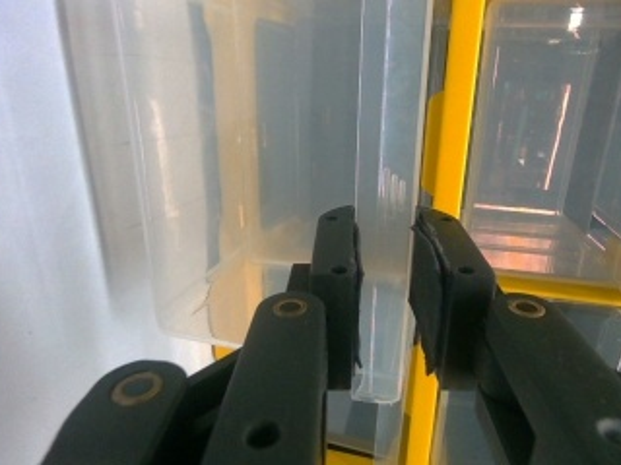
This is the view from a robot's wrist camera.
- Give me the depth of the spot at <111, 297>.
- 161 mm
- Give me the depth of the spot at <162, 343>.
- 191 mm
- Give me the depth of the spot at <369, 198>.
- 94 mm
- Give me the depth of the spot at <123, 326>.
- 168 mm
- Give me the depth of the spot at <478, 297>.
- 72 mm
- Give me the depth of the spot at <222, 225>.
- 192 mm
